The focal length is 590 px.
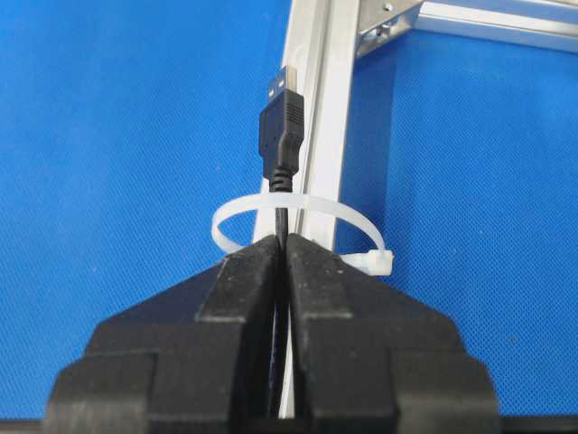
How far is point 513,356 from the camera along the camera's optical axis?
224mm

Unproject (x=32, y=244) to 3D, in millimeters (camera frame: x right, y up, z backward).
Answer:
(-100, -8, -232)

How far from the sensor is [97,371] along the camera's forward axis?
0.256 ft

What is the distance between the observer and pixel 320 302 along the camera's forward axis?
0.323 feet

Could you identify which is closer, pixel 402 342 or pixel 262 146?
pixel 402 342

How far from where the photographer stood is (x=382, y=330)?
89 mm

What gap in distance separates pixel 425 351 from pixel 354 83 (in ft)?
0.679

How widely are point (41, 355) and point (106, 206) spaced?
6.3 cm

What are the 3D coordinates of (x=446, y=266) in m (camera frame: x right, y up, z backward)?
(0.065, -0.017, -0.238)

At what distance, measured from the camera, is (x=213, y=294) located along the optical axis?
0.105m

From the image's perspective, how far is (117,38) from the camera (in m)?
0.277

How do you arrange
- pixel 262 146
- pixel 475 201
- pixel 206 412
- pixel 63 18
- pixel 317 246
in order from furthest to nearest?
pixel 63 18, pixel 475 201, pixel 262 146, pixel 317 246, pixel 206 412

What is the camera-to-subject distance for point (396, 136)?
0.262m

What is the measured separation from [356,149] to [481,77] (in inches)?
2.90

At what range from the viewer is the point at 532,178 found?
257 millimetres

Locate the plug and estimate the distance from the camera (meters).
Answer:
(284, 136), 0.148 meters

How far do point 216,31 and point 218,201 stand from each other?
91mm

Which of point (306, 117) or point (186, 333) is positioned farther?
point (306, 117)
